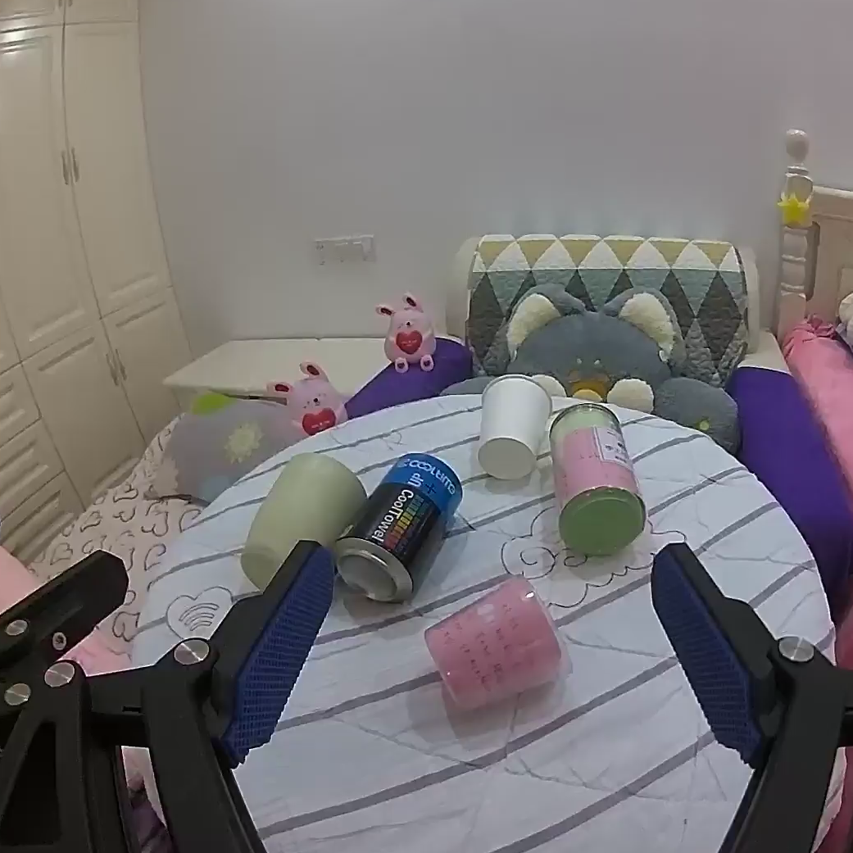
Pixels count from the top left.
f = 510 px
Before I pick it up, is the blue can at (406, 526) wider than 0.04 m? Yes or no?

Yes

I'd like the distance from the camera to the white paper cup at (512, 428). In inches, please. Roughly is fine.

Approx. 18 in

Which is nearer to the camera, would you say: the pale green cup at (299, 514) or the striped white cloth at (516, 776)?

The striped white cloth

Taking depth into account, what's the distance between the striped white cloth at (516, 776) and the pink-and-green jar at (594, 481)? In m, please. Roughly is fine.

Approx. 0.20 m

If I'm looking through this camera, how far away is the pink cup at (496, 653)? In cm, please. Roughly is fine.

Approx. 25 cm

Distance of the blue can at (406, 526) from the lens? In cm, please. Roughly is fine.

Approx. 34 cm

